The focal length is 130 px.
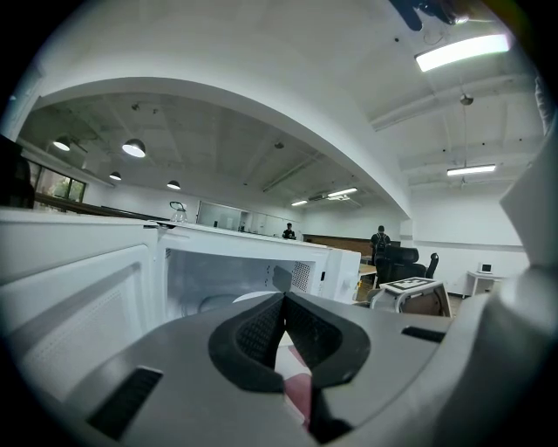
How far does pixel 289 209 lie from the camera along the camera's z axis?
5.577 metres

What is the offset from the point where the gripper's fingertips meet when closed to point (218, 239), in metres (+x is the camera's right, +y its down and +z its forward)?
(-0.098, -0.033, 0.067)

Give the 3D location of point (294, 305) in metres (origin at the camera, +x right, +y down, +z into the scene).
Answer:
(0.010, 0.060, 0.091)

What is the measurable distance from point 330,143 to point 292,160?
7.667ft

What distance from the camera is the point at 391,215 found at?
3565 millimetres

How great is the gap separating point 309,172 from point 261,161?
1481 millimetres

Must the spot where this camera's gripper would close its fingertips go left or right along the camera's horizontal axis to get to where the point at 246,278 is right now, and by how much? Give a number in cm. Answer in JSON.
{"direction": "left", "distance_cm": 13.6}

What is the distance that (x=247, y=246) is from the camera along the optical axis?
0.654ft

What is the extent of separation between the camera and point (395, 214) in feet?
11.398

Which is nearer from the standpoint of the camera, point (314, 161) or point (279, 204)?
point (314, 161)

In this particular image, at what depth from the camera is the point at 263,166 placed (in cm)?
394.1

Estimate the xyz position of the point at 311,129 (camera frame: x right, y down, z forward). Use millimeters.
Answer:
(327, -1029, 1209)

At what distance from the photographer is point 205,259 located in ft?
1.267

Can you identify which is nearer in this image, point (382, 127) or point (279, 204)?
point (382, 127)

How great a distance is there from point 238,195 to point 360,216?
4723mm

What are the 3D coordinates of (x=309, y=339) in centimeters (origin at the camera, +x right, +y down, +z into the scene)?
(1.9, 7.7, 7.2)

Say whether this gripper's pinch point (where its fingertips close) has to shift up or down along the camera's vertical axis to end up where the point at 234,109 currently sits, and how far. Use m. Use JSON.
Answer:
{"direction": "up", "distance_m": 1.184}

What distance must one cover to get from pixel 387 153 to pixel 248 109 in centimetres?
305.4

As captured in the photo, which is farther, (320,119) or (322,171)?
(322,171)

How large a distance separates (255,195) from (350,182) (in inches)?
142.45

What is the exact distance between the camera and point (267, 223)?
5.332 meters

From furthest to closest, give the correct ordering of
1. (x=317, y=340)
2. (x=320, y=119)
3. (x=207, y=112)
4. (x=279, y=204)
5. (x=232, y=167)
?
(x=279, y=204) → (x=232, y=167) → (x=207, y=112) → (x=320, y=119) → (x=317, y=340)

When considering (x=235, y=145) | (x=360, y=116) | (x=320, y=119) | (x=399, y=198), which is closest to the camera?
(x=320, y=119)

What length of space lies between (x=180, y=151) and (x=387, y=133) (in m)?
5.579

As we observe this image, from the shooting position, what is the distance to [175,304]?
0.237 metres

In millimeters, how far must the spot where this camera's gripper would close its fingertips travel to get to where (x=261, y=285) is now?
417

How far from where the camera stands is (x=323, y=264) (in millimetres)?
289
